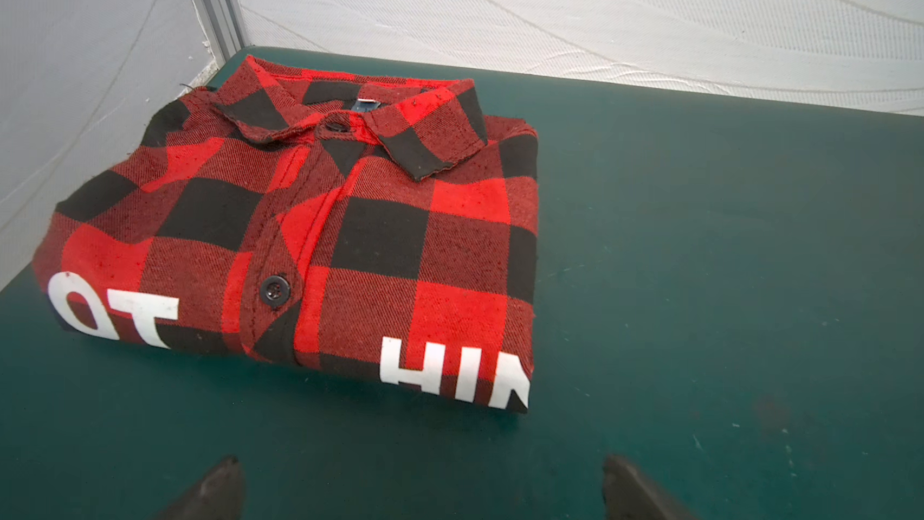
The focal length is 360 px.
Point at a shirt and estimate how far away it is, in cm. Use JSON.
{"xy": [310, 226], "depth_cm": 16.0}
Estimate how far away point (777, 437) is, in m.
0.161
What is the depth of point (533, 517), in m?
0.143
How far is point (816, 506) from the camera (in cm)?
14.6
